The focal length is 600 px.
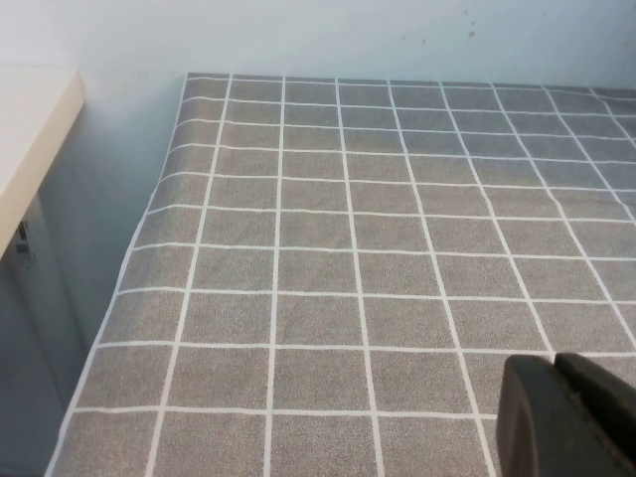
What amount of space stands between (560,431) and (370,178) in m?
0.375

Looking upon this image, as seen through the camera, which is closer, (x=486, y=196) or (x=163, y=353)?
(x=163, y=353)

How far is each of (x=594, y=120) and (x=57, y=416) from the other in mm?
740

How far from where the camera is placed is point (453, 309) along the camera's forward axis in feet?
1.131

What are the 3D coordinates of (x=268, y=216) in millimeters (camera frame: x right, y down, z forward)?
(-30, -20, 402)

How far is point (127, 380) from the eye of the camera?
0.291 metres

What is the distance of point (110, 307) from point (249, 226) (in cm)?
10.5

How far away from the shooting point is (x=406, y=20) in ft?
1.820

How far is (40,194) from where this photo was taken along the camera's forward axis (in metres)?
0.660

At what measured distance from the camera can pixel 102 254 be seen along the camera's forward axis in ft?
2.356

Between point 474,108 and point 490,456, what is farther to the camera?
point 474,108

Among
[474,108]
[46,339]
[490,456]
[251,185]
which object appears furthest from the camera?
[46,339]

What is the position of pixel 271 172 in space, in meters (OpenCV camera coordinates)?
(-0.032, -0.055, 0.446)

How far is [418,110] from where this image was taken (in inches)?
21.31

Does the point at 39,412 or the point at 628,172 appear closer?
the point at 628,172

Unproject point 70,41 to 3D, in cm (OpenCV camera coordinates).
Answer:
(-22.3, -18.8, 55.4)

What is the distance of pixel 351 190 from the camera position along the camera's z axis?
1.422ft

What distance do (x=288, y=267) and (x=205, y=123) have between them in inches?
7.63

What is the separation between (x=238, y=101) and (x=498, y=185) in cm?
23.7

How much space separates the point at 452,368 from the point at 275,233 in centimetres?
14.2

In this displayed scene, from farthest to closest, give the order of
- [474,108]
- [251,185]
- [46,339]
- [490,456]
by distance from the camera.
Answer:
[46,339], [474,108], [251,185], [490,456]

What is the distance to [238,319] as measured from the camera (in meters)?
0.326

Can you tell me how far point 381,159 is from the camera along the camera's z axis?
0.470m
